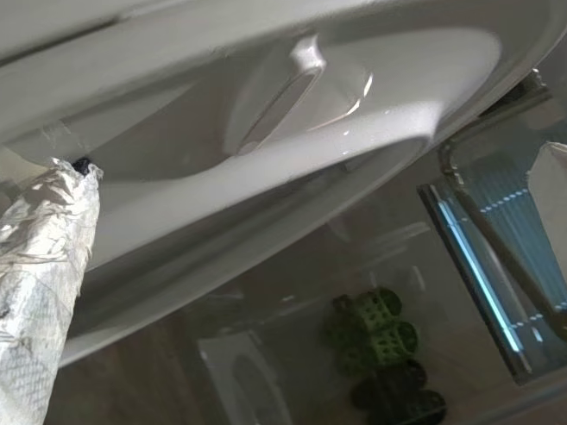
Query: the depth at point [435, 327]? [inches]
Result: Around 67 inches.
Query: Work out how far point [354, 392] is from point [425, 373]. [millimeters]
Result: Around 222 millimeters, point to point.
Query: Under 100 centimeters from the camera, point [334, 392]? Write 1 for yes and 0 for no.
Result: 0
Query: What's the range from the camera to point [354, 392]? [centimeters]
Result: 172 centimeters.
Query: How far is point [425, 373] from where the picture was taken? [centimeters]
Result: About 168 centimeters.
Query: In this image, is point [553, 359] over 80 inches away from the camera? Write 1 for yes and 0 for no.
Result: 0
